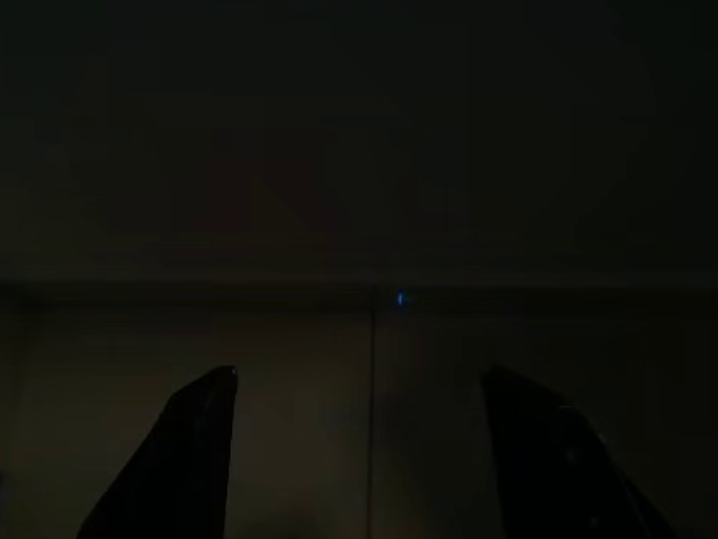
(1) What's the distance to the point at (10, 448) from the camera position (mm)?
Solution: 650 mm from the camera.
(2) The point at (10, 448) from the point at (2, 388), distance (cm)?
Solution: Somewhere around 6.6 cm.
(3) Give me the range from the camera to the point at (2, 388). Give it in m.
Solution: It's about 0.643 m away.
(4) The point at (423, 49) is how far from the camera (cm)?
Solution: About 29.4 cm from the camera.
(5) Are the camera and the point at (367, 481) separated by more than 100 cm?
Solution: no
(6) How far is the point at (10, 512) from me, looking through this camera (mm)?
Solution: Estimated at 629 mm.
